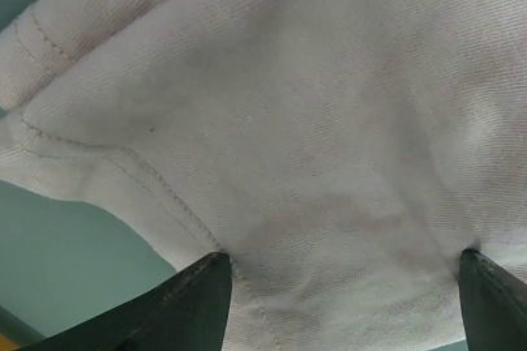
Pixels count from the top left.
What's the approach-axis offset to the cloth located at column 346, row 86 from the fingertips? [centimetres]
1.3 centimetres.
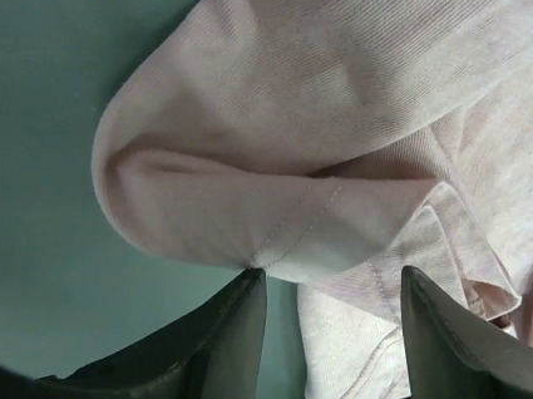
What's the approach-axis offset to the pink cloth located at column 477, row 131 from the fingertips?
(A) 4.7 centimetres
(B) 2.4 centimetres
A
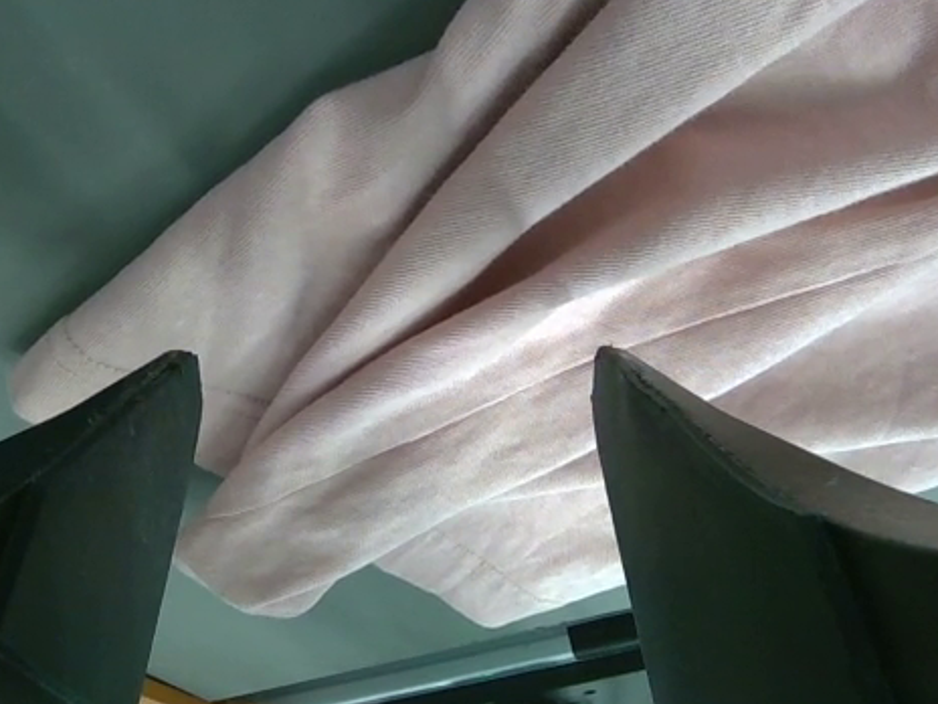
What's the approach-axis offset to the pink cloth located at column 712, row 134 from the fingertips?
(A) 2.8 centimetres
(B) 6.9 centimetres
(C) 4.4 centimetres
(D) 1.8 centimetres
A
